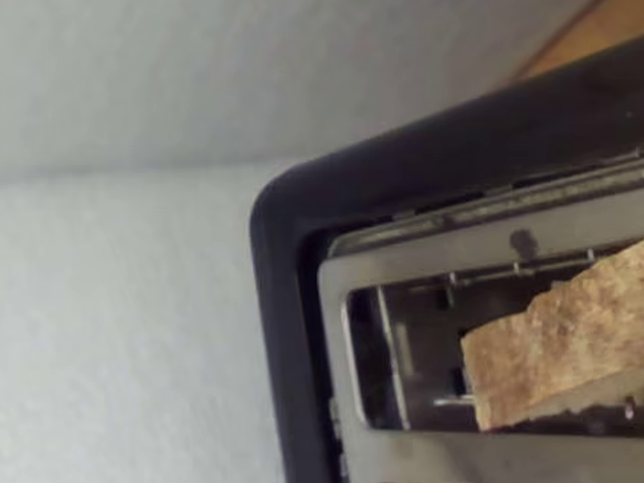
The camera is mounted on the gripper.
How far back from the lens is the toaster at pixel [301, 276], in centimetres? 39.0 cm
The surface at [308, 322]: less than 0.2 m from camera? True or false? False
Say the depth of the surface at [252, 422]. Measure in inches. 18.7 in
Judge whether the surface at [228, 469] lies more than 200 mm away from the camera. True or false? True
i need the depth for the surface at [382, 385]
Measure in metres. 0.374 m
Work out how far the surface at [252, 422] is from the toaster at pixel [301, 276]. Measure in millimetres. 115 mm
